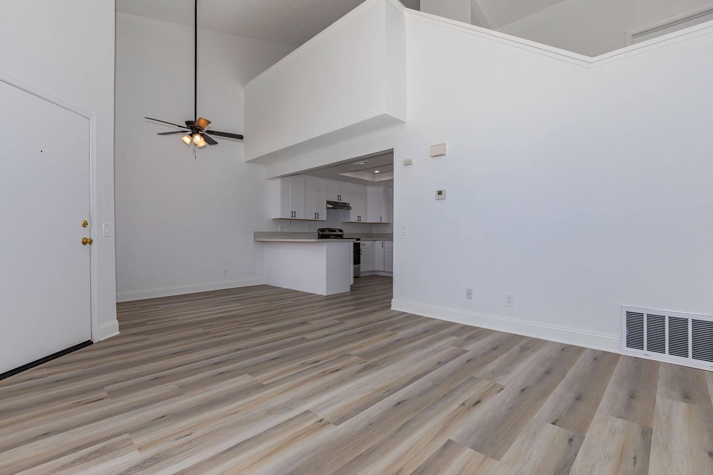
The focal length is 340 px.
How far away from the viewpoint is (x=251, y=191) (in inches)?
266

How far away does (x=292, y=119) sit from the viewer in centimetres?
530

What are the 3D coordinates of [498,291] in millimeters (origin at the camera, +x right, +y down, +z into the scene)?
(1452, 550, 3461)

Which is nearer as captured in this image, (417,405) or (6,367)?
(417,405)

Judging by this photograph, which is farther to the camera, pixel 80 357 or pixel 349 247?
pixel 349 247

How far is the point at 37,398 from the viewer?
2.06m

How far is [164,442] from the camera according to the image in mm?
1594

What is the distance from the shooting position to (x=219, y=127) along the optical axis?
6203mm

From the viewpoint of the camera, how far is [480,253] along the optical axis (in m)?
3.59

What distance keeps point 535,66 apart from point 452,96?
87 centimetres

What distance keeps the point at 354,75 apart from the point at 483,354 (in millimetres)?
3502

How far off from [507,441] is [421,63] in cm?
396

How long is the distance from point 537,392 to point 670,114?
238 centimetres

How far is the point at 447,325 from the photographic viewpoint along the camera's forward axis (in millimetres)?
3613

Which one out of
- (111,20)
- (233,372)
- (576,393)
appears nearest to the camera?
(576,393)

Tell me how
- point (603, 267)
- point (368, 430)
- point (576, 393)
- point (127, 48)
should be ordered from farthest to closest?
point (127, 48)
point (603, 267)
point (576, 393)
point (368, 430)

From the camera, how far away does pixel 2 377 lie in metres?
2.35

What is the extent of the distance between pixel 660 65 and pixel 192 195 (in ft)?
20.5

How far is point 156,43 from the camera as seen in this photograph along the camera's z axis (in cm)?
548

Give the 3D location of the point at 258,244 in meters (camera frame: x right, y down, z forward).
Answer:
(-2.00, 0.14, 6.88)

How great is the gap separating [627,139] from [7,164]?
15.7 ft

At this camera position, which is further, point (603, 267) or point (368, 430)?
point (603, 267)

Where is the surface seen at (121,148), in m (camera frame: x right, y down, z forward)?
(-3.61, -1.37, 5.18)
